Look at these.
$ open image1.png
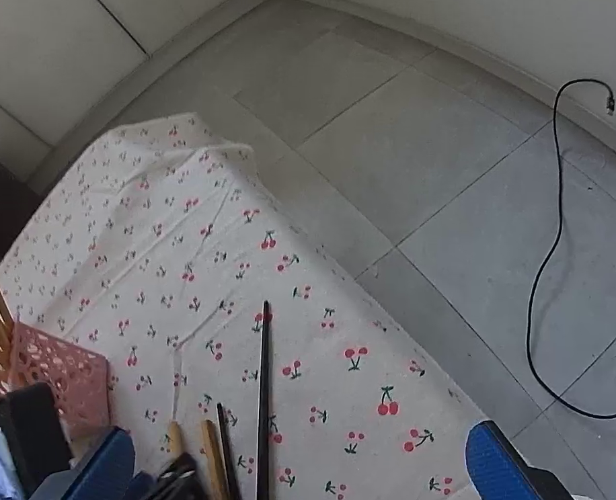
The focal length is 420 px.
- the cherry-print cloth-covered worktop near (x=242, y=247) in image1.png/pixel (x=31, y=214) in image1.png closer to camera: cherry-print cloth-covered worktop near (x=242, y=247) in image1.png
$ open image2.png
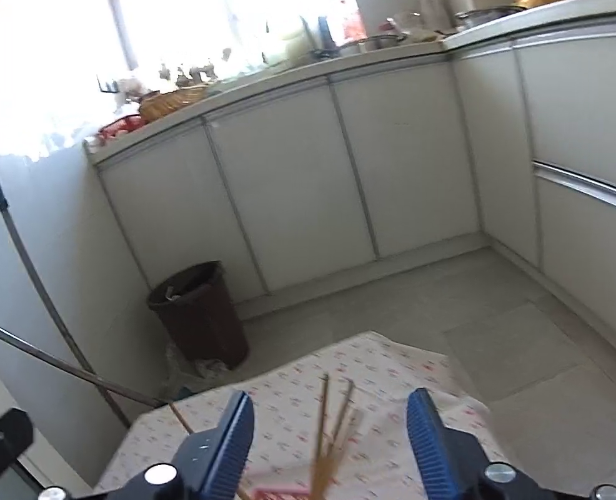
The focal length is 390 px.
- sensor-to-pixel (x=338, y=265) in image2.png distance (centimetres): 134
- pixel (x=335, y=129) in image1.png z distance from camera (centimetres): 74
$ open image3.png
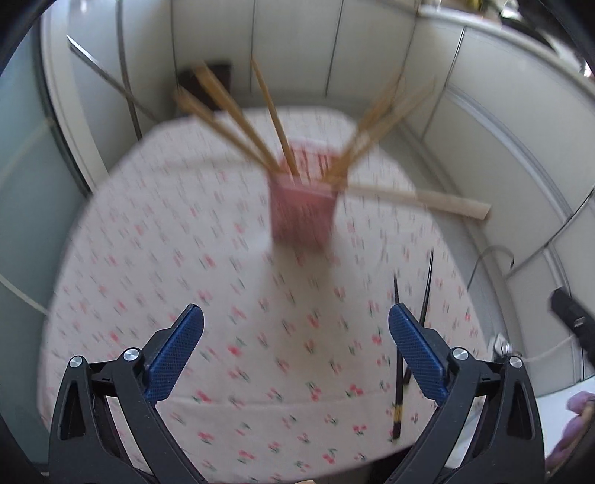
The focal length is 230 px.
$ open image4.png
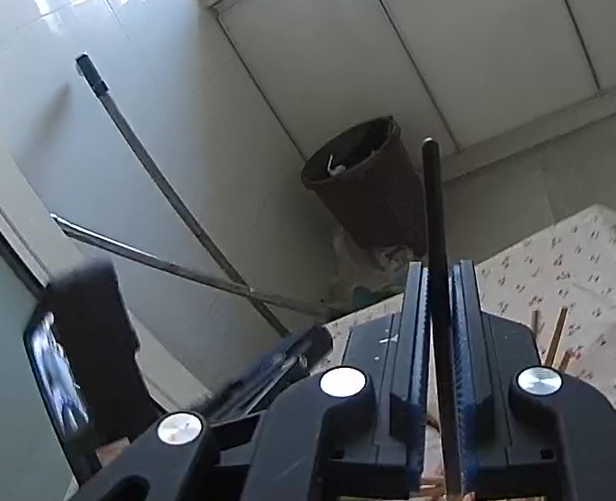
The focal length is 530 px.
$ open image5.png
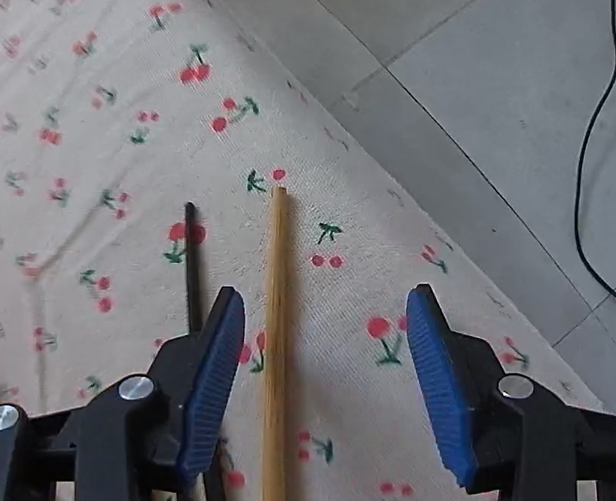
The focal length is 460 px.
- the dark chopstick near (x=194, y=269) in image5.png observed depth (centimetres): 15
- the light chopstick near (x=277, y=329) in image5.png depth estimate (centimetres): 14
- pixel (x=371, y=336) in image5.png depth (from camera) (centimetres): 13
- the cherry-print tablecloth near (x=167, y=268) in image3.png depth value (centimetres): 25
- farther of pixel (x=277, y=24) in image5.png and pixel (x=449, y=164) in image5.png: pixel (x=277, y=24) in image5.png
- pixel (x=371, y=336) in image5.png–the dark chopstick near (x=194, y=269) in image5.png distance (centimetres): 6
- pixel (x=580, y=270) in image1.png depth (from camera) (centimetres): 46
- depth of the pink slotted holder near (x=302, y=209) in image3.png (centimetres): 23
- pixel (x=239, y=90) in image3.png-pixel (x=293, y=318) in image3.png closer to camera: pixel (x=293, y=318) in image3.png
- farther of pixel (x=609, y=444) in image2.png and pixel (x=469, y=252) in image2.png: pixel (x=469, y=252) in image2.png
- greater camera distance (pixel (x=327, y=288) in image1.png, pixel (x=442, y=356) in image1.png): pixel (x=442, y=356) in image1.png
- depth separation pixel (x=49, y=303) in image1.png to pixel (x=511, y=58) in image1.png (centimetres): 14
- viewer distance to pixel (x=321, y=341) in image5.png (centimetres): 14
